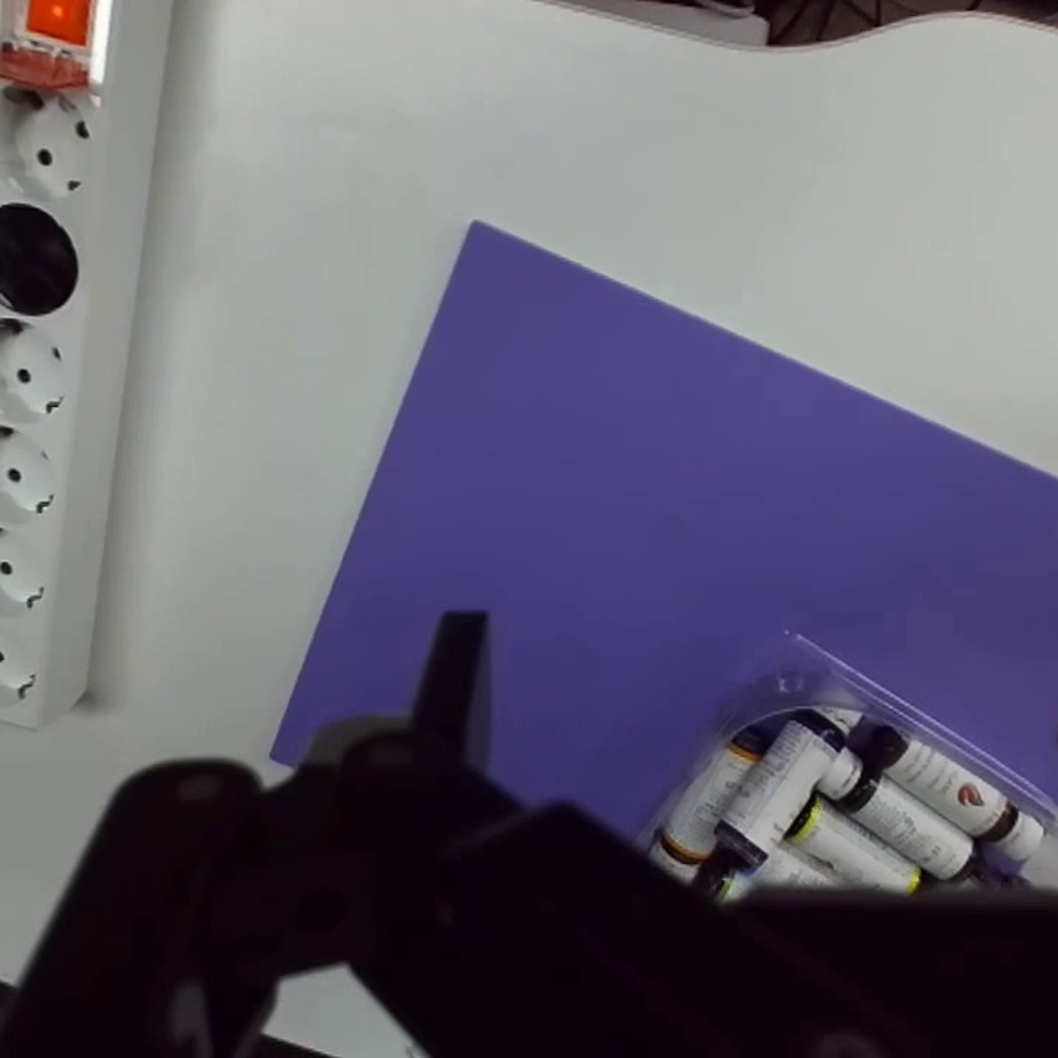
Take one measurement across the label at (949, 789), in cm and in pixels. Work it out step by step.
Actual span ≈ 4.9 cm
Edge pixels: (902, 755), (995, 822)
Span in the image = √((995 − 902)² + (822 − 755)²) = 115 px
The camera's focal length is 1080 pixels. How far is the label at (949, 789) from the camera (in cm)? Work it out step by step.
Depth = focal length × actual span / span in the image = 1080 × 4.9 / 115 = 46.0 cm
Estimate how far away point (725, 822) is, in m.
0.431
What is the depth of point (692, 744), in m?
0.473
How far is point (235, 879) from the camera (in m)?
0.099
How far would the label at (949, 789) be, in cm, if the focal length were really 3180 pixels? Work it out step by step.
Depth = focal length × actual span / span in the image = 3180 × 4.9 / 115 = 135.5 cm
